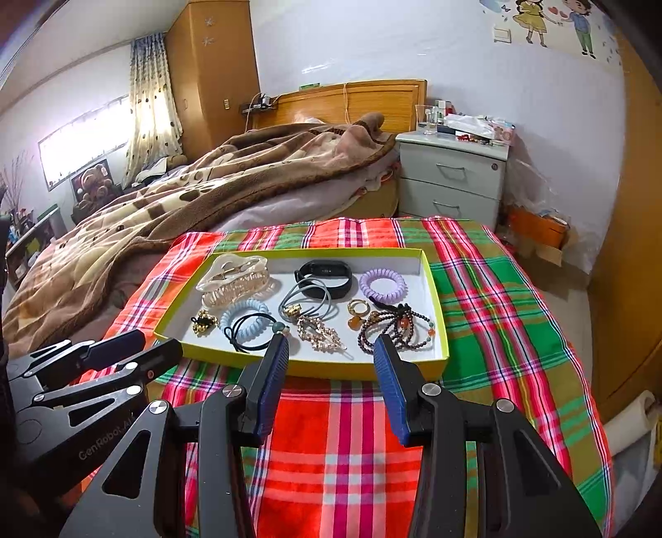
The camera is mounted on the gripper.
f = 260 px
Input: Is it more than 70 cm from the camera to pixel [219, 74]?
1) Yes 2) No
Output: 1
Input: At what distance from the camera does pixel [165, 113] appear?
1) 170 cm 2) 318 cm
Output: 1
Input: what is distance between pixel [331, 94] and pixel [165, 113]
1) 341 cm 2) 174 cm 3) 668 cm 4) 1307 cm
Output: 2
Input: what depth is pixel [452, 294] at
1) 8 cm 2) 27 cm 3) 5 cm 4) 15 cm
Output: 2
